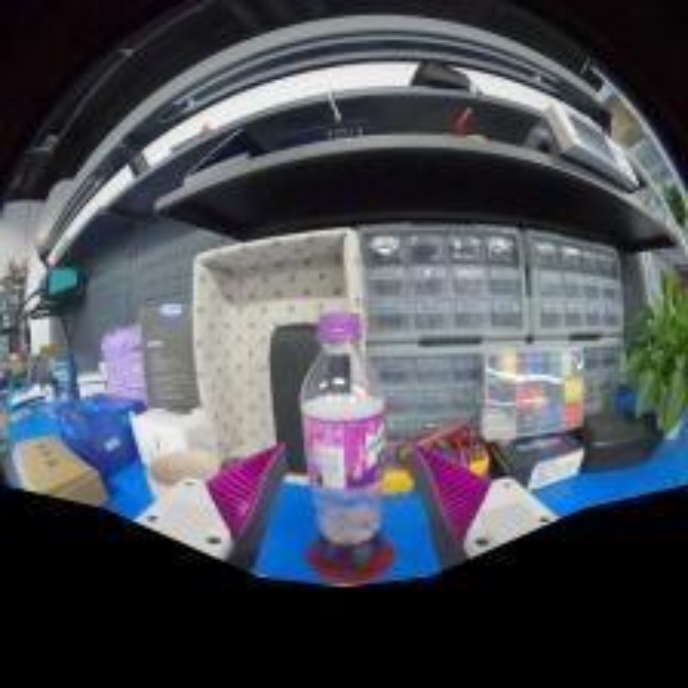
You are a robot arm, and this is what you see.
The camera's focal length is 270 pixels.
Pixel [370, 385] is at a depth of 7 in.
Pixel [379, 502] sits 7 in from the camera.
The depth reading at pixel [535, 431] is 12 in.
